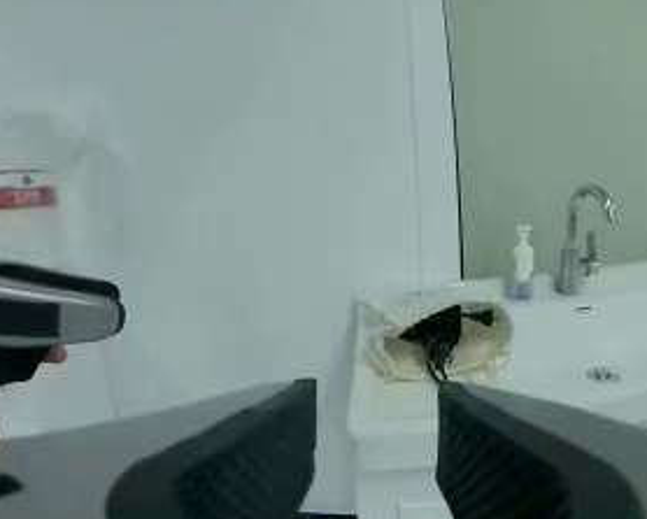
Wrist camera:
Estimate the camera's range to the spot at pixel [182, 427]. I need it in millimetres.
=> Approximately 84mm.
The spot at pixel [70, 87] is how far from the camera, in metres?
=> Approximately 0.965m.
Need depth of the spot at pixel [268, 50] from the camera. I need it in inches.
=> Approximately 32.6in.
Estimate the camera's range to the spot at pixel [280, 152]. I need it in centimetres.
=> Approximately 86.3cm.
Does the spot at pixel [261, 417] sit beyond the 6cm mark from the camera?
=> Yes.
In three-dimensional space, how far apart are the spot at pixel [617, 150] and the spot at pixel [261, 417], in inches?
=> Approximately 49.1in.
